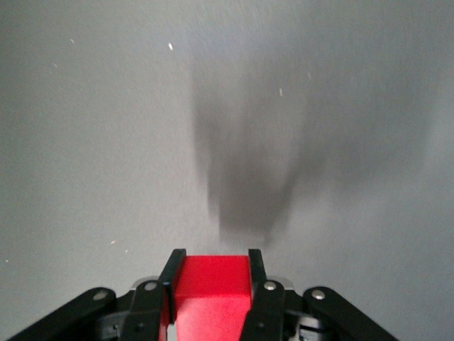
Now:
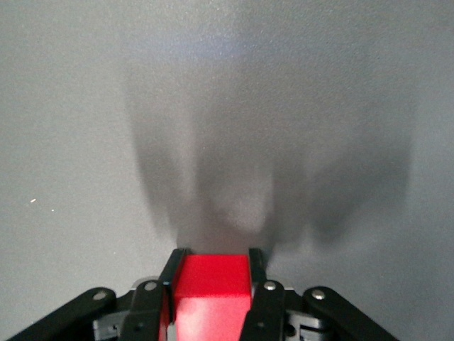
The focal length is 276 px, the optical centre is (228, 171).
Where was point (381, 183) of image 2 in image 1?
[373, 275]
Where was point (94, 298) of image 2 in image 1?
on the gripper
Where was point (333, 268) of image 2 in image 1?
hidden
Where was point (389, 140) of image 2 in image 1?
[383, 248]
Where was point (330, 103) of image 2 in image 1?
[344, 217]
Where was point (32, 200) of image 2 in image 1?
[112, 244]
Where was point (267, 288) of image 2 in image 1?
on the gripper
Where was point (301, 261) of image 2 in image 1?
hidden
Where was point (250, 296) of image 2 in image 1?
moved
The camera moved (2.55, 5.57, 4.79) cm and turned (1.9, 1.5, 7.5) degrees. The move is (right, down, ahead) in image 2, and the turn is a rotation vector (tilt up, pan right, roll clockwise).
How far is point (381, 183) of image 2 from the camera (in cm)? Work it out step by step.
Same point in image 1: (373, 275)
Lens distortion: small
Without the rotation = (373, 275) rotated by (-1.9, -1.5, -7.5) degrees = (378, 265)
Shift in y = 265 − 183 = 82 px
Pixels from centre = 265 − 171 = 94 px
Depth = (focal length × move down − pixels from centre × move ahead) ÷ shift = (276 × 5.57 − 94 × 4.79) ÷ 82 = (1537.32 − 450.26) ÷ 82 = 1087.06 ÷ 82 = 13.3 cm
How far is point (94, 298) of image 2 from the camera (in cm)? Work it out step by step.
Same point in image 1: it moves with the camera, so can't triangulate
Depth ≈ 10.7 cm
